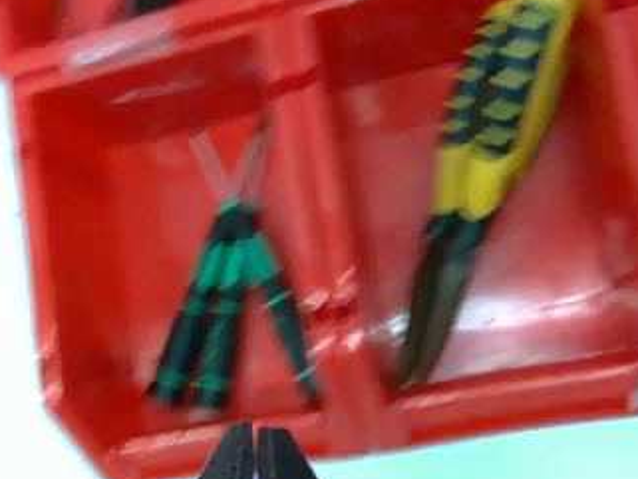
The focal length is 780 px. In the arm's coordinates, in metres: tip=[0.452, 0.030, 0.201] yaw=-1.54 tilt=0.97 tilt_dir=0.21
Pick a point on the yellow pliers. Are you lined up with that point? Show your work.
Yellow pliers: at (505, 88)
Spot straight below the gripper: (361, 427)
Offset right in the image ≈ 0.059 m
Offset up in the image ≈ 0.127 m
Image right, in the arm's axes = (cos(yaw), sin(yaw)) = (cos(-1.54), sin(-1.54)) = (0.031, -1.000)
Image up, in the arm's axes = (-sin(yaw), cos(yaw)) = (1.000, 0.031)
Move = offset right · image right + offset up · image up = 0.059 · (0.031, -1.000) + 0.127 · (1.000, 0.031) = (0.129, -0.055) m
New position = tip + move = (0.452, 0.030) + (0.129, -0.055) = (0.581, -0.025) m
Distance to move = √(0.129² + (-0.055)²) = 0.140 m
Lined up (within 0.02 m)? 0.140 ≥ 0.02, so no
